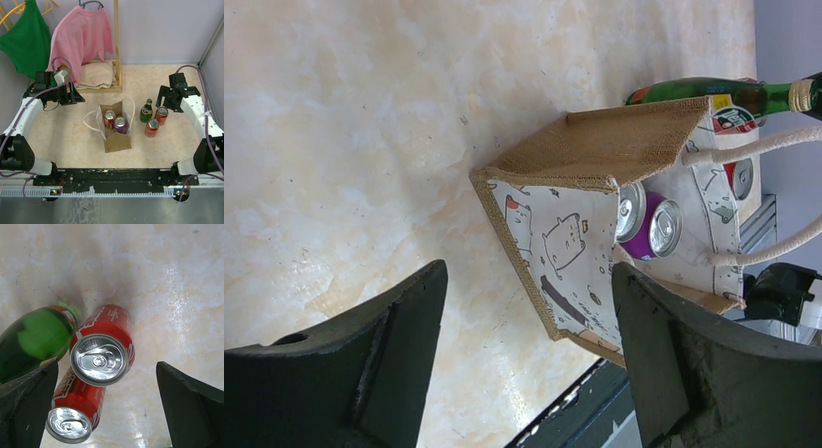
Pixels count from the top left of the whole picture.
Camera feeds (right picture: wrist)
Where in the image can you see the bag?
(598, 168)

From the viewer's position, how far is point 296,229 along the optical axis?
250 millimetres

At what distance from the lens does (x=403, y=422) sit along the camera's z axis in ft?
0.33

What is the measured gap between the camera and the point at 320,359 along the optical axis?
0.06m

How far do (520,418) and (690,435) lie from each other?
0.37 m

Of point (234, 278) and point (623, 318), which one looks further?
point (234, 278)

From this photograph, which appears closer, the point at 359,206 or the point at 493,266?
the point at 359,206

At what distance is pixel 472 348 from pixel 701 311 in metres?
0.30

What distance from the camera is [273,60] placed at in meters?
0.23

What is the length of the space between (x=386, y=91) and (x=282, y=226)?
121 millimetres

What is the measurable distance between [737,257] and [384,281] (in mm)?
317

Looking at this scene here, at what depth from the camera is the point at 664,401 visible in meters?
0.09

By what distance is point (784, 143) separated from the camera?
0.24 metres

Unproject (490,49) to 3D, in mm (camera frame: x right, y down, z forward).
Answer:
(-34, -157, 325)

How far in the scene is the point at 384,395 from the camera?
8.7cm

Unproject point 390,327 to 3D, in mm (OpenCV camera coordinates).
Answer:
(-34, 26, 90)

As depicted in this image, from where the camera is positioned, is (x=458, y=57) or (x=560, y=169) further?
(x=458, y=57)

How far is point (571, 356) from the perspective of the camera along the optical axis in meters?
0.45
